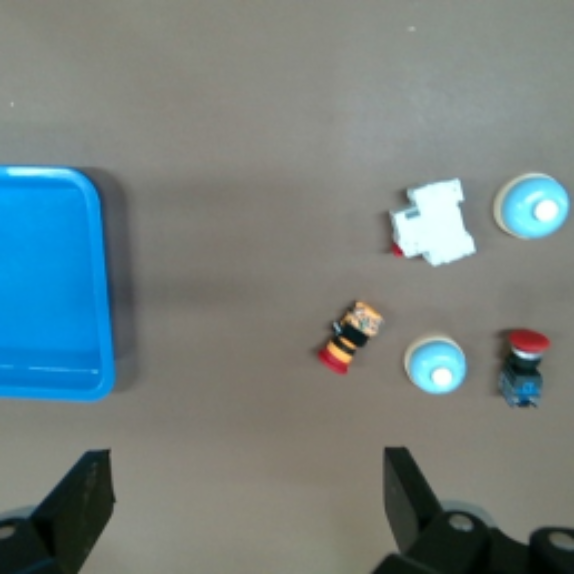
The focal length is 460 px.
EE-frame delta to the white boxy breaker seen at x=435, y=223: right 17 centimetres, then up 9 centimetres, then forward 29 centimetres
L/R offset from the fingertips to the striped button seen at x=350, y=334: right 9 centimetres
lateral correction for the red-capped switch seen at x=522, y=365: right
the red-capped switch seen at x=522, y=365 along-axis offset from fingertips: 31 centimetres
